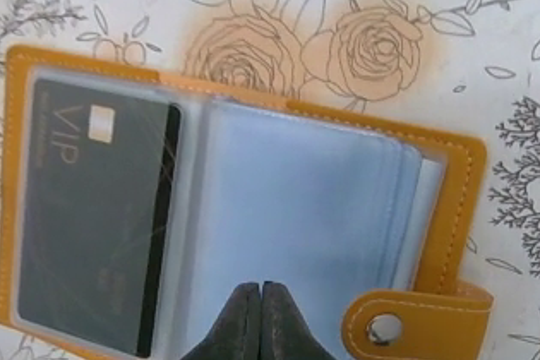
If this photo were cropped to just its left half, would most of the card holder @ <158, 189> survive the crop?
Yes.
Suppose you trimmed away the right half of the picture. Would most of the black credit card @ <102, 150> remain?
Yes.
